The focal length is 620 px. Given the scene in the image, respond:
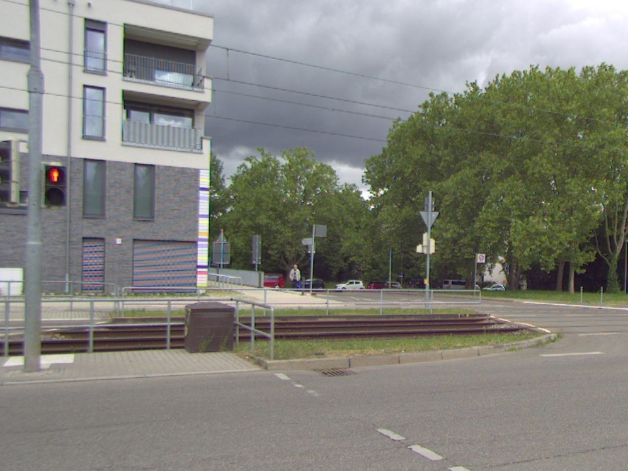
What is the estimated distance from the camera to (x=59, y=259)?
97.9 feet

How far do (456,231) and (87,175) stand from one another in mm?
28452

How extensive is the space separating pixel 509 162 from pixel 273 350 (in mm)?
38094

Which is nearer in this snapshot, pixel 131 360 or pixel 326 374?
pixel 326 374

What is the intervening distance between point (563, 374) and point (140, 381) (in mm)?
5762

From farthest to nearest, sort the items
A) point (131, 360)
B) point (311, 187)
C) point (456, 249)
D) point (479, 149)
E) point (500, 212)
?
point (311, 187)
point (479, 149)
point (456, 249)
point (500, 212)
point (131, 360)

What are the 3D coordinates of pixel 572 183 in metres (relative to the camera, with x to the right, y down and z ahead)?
(18.10, -3.60, 41.45)

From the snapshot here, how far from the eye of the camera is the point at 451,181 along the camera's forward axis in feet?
158

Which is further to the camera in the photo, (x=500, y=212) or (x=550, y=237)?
(x=500, y=212)

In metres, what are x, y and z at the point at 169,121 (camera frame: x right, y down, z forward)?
(-6.65, -5.19, 31.68)

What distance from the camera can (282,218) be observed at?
81.9 m

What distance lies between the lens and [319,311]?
800 inches

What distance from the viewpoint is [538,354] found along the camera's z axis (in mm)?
10823

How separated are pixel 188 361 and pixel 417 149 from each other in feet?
157

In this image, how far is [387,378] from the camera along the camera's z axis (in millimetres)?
8334

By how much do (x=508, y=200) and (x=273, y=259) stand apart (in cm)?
4426

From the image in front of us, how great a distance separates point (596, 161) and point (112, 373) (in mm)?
40105

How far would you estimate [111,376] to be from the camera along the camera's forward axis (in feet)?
28.6

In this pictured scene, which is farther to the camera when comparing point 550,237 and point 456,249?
point 456,249

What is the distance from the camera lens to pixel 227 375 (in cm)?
882

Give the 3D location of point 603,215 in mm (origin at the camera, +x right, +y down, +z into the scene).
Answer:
(25575, -1883, 51726)

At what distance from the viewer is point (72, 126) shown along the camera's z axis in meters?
30.2

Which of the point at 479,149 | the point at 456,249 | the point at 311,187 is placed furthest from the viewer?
the point at 311,187
